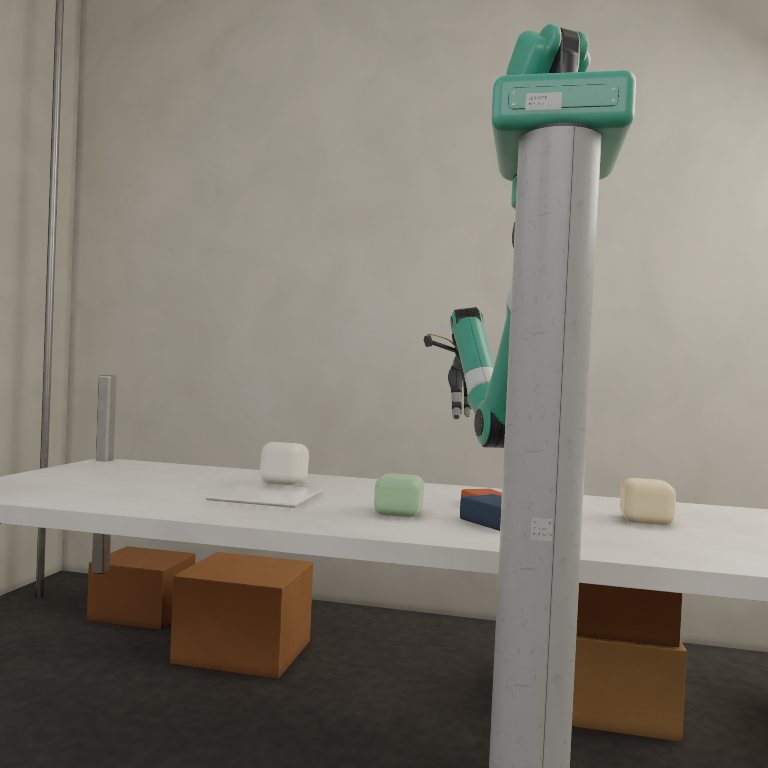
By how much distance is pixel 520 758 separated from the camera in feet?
3.306

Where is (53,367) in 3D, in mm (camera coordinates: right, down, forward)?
(-1718, -86, 3618)

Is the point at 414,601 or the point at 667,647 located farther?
the point at 414,601

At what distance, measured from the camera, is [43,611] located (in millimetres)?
3144

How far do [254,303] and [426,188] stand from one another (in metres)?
1.024

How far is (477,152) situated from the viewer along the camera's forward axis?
327.7cm

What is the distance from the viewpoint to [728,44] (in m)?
3.048

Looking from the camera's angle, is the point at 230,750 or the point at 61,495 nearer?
the point at 61,495

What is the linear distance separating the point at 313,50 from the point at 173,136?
84.1cm

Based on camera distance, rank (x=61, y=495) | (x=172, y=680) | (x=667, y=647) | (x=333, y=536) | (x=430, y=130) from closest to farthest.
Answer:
(x=333, y=536) < (x=61, y=495) < (x=667, y=647) < (x=172, y=680) < (x=430, y=130)

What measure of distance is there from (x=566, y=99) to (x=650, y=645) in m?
1.897

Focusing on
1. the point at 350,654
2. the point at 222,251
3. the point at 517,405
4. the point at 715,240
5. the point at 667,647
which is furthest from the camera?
the point at 222,251

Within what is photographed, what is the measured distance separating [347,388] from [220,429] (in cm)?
70.4

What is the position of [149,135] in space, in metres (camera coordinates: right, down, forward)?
(-1.220, -1.293, 3.623)

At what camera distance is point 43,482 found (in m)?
2.065

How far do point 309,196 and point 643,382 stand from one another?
182.0 cm

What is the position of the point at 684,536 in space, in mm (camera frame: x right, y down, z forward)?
(743, 377, 1720)

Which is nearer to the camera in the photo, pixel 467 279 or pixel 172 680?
pixel 172 680

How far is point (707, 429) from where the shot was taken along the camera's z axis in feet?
10.115

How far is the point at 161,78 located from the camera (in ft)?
11.828

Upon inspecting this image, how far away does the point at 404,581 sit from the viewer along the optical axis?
3.371 m

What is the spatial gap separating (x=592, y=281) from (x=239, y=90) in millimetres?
3018

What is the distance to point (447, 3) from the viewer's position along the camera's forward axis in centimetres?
329.8
